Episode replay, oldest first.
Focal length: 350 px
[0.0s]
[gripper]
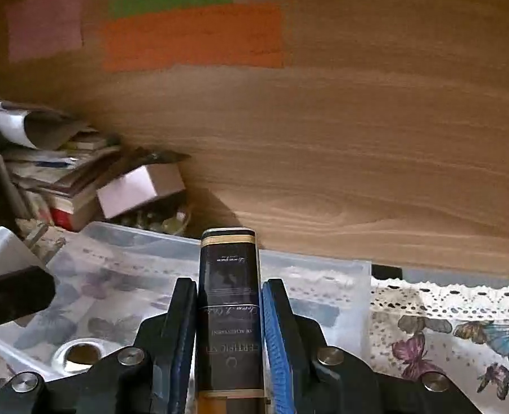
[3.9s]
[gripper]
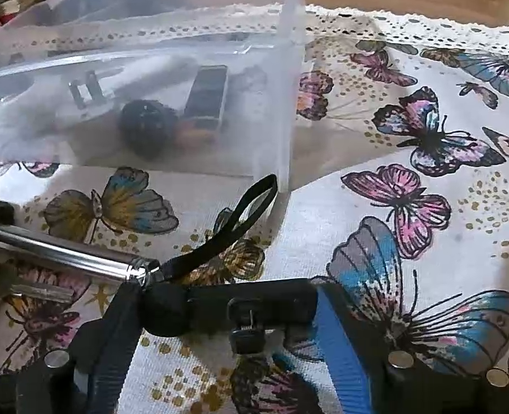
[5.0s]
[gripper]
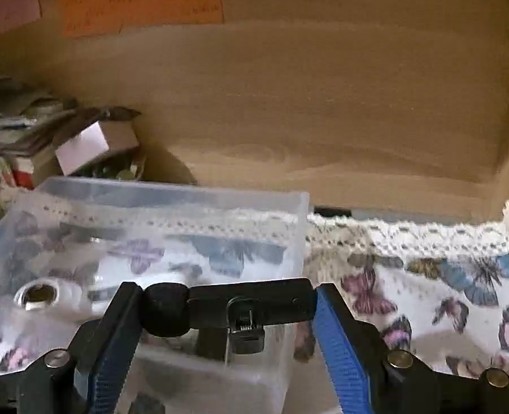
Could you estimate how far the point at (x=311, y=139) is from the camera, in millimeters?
373 mm
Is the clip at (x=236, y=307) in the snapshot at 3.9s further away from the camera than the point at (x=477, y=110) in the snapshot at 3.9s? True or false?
false
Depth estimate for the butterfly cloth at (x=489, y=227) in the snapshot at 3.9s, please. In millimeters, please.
139 mm
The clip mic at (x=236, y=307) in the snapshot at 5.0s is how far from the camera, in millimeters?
112 mm
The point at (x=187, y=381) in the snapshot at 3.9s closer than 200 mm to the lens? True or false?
true
